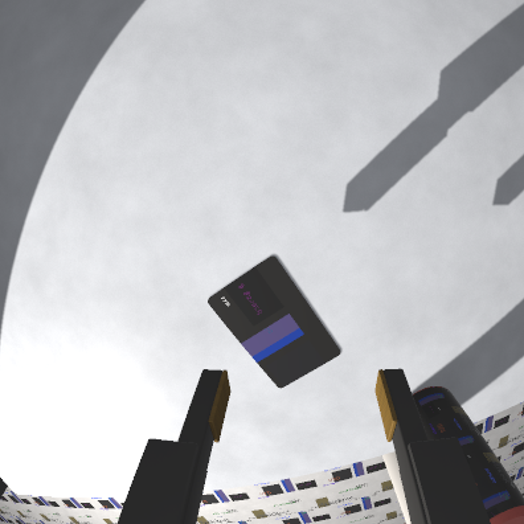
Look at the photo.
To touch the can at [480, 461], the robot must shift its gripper 0.11 m right, 0.05 m down and 0.02 m back.
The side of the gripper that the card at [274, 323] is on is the left.
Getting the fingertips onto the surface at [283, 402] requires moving 0.01 m left, 0.07 m down and 0.05 m forward.
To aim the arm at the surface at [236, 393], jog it 0.05 m left and 0.06 m down.
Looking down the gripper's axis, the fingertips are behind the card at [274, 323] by 0.06 m.
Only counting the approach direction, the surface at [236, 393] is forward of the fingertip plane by 0.05 m.
